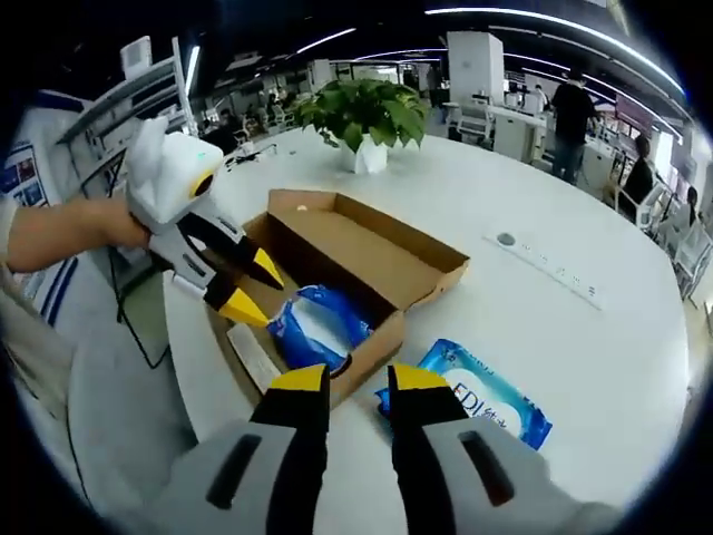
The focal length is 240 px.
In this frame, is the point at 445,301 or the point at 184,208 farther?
the point at 445,301

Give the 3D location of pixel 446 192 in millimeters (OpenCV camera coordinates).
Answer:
(224, -178, 543)

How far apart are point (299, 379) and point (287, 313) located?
0.179 m

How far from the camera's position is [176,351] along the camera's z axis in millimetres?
282

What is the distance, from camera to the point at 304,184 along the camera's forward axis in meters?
0.664

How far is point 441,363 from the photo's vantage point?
21.3cm

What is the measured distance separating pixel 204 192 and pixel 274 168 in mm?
779

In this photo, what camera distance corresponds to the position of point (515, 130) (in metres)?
1.997

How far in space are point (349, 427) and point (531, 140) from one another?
3436 millimetres

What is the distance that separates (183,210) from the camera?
0.155m

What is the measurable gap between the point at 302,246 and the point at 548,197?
2.258 feet

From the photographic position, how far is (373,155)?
631 millimetres

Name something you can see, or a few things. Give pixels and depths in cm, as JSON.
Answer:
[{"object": "potted green plant", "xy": [368, 117], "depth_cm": 51.2}, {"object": "blue soft pack", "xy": [318, 329], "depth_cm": 24.1}, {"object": "open brown cardboard shoe box", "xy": [373, 251], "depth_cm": 33.4}, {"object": "small round port", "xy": [507, 239], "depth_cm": 39.2}]

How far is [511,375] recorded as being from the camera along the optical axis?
215 millimetres

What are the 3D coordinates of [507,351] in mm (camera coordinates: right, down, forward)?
(191, 113, 239)

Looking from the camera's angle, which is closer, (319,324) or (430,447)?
(430,447)

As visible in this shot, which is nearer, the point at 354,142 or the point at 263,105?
the point at 354,142

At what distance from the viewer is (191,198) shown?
13.9 cm
